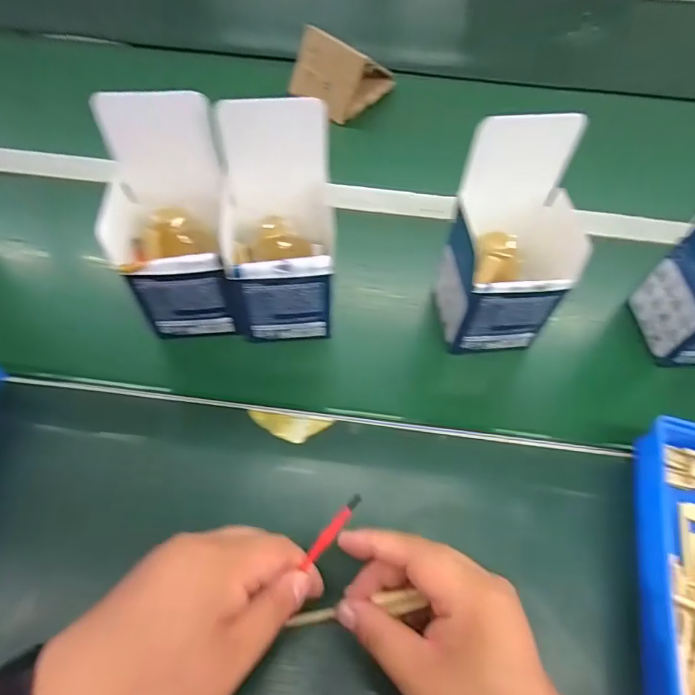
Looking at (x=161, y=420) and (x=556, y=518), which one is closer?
(x=556, y=518)

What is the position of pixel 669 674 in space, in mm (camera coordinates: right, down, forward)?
(193, 196, 278)

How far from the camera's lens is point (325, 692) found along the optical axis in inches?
11.92

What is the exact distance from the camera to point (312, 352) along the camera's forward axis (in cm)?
48.9

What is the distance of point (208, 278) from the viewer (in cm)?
37.0

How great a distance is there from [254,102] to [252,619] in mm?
331

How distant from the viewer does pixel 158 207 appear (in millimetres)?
405

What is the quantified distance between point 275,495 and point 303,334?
14.4 centimetres

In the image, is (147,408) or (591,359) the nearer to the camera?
(147,408)

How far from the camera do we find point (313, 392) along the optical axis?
1.654 feet

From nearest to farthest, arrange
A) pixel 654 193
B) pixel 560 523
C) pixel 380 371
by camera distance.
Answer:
pixel 560 523, pixel 380 371, pixel 654 193

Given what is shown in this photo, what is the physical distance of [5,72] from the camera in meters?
1.056

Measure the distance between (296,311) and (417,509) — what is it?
0.624 feet

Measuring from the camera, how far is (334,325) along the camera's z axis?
49.1 centimetres

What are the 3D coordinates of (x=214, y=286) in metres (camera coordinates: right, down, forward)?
(-0.108, -0.049, 0.378)

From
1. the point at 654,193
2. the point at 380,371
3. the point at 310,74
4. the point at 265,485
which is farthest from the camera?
the point at 654,193

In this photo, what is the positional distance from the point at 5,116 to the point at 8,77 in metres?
0.092

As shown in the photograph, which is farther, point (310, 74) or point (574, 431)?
point (310, 74)

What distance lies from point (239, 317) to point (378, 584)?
0.801 ft

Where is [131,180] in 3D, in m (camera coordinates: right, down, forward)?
(-0.177, -0.137, 0.382)

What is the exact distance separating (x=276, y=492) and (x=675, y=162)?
72.0 cm

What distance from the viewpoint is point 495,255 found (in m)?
0.376

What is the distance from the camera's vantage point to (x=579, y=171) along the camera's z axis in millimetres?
750
